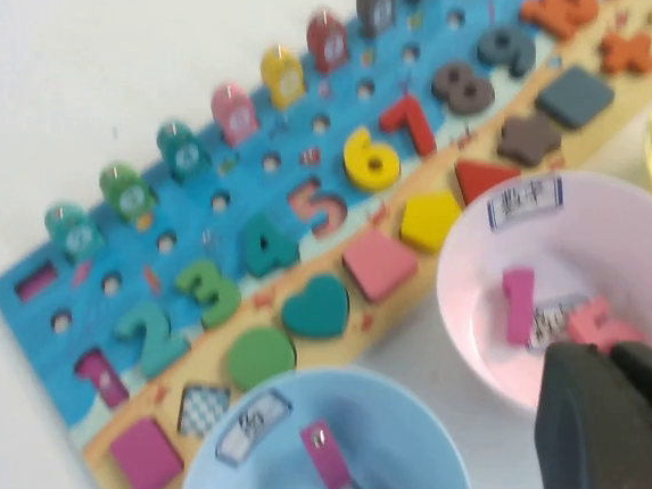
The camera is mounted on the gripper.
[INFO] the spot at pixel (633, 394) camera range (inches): 3.7
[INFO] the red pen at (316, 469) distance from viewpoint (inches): no red pen visible
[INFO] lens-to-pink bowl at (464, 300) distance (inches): 13.7
